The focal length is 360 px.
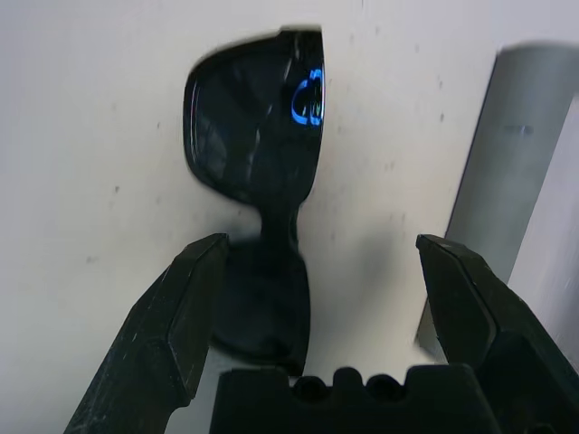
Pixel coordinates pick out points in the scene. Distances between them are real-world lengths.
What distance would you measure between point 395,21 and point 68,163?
0.453 feet

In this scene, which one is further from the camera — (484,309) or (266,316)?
(266,316)

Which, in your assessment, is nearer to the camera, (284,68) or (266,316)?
(284,68)

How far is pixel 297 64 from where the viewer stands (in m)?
0.12

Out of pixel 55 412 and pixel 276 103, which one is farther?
pixel 55 412

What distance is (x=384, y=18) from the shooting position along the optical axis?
0.14 metres

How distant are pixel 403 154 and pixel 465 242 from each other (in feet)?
0.17

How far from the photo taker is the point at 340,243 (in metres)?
0.17

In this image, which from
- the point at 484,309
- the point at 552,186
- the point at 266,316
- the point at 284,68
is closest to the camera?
the point at 484,309

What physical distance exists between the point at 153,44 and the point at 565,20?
0.584 feet

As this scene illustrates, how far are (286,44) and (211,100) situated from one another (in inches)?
1.26

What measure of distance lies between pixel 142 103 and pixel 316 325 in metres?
0.13

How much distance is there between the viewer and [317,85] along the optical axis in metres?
0.12

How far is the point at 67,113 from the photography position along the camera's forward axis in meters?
0.13

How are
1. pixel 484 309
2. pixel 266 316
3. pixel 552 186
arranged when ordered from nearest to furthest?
pixel 484 309 < pixel 266 316 < pixel 552 186

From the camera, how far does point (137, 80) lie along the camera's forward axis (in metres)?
0.13

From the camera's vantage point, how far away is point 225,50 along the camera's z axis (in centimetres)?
12.6

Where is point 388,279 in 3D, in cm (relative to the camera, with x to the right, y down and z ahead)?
(5.2, 3.2, 17.9)

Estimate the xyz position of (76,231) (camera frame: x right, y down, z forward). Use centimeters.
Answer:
(-8.2, 0.6, 13.8)

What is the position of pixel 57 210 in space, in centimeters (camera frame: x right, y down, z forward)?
(-8.7, -0.2, 13.4)

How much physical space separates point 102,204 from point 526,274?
21.6cm

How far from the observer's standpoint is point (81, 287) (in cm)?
14.5

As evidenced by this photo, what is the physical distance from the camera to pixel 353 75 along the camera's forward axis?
0.475ft
